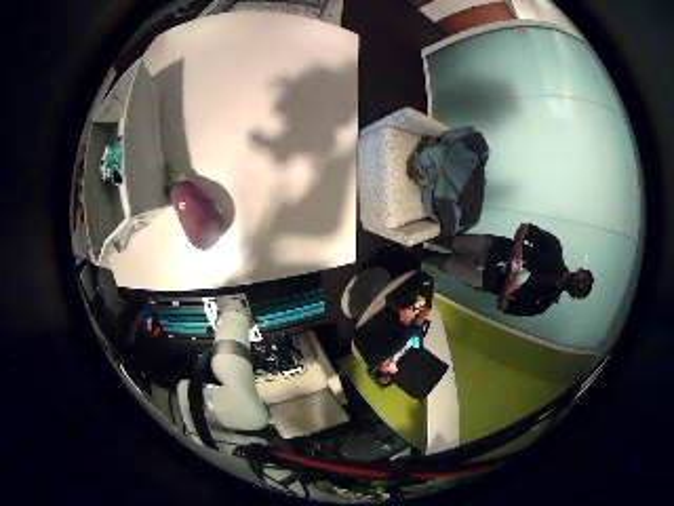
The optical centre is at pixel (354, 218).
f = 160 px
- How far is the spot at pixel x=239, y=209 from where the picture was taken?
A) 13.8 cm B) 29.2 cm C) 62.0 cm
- B)
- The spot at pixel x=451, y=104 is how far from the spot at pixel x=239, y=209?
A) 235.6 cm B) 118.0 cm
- A)
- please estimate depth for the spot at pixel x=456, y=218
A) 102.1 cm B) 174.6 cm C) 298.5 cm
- A)
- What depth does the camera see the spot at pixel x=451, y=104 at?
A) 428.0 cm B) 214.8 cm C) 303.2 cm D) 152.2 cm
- D)
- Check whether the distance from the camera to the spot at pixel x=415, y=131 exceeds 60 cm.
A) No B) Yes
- B)
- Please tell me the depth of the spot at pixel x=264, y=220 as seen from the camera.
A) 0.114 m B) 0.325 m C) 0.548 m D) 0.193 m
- B)
